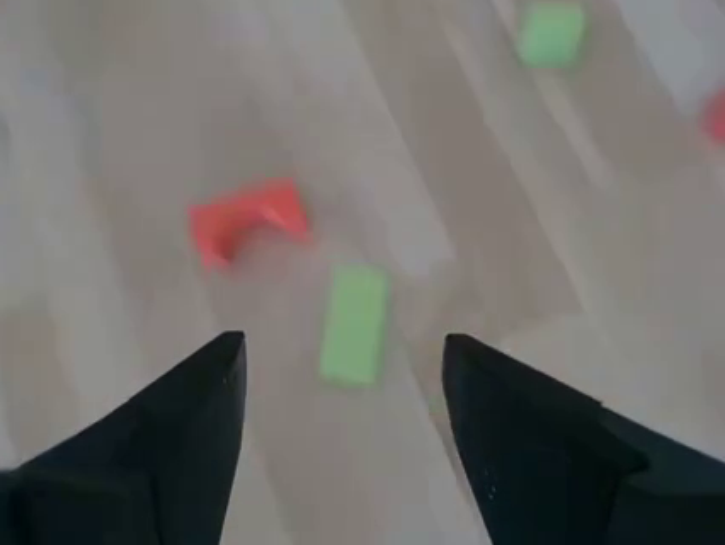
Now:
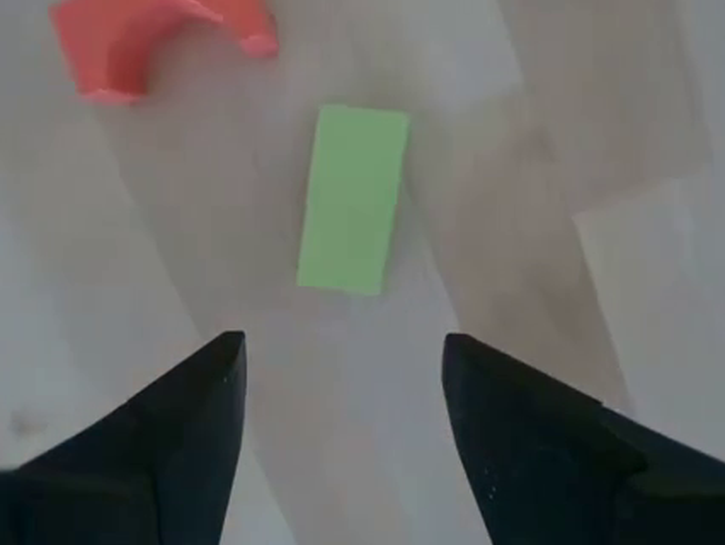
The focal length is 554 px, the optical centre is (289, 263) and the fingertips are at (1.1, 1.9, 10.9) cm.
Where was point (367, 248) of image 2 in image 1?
[363, 351]
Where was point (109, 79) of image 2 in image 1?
[214, 250]
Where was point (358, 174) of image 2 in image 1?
[357, 306]
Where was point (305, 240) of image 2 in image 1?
[325, 347]
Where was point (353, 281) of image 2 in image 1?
[354, 372]
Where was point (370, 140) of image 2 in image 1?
[363, 286]
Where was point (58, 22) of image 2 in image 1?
[192, 217]
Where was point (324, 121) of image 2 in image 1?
[337, 276]
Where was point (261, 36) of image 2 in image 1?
[304, 232]
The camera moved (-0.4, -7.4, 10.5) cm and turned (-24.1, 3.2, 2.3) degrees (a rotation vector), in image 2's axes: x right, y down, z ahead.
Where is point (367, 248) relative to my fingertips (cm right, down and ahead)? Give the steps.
Match in image 1: (363, 351)
Lens distortion: small
With the camera's turn undone = (363, 351) rotated by (24.1, -3.2, -2.3) degrees = (331, 111)
Parallax in y = 111 − 248 = -137 px
Pixels from centre = 111 − 263 = -152 px
Depth = (focal length × move down − pixels from centre × move ahead) / parallax = (554 × (-7.4) − (-152) × 10.5) / (-137) = (-4099.6 − (-1596)) / (-137) = -2503.6 / (-137) = 18.3 cm
Right of the camera = (x − centre x) × depth / focal length = (367 − 289) × 18.3 / 554 = 2.6 cm
Down from the camera = (y − centre y) × depth / focal length = (248 − 263) × 18.3 / 554 = -0.5 cm
Offset = (right, down, depth) − fingertips = (2.6, -0.5, 18.3) − (1.1, 1.9, 10.9) = (1.5, -2.4, 7.4) cm
If I closed now, would that point be between the fingertips? no
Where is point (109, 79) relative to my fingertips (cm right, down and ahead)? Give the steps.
Match in image 1: (214, 250)
Lens distortion: small
With the camera's turn undone = (214, 250) rotated by (24.1, -3.2, -2.3) degrees = (166, 2)
Parallax in y = 2 − 79 = -77 px
Pixels from centre = 2 − 263 = -261 px
Depth = (focal length × move down − pixels from centre × move ahead) / parallax = (554 × (-7.4) − (-261) × 10.5) / (-77) = (-4099.6 − (-2740.5)) / (-77) = -1359.1 / (-77) = 17.7 cm
Right of the camera = (x − centre x) × depth / focal length = (109 − 289) × 17.7 / 554 = -5.8 cm
Down from the camera = (y − centre y) × depth / focal length = (79 − 263) × 17.7 / 554 = -5.9 cm
Offset = (right, down, depth) − fingertips = (-5.8, -5.9, 17.7) − (1.1, 1.9, 10.9) = (-6.9, -7.8, 6.8) cm
If I closed now, would that point be between the fingertips? no
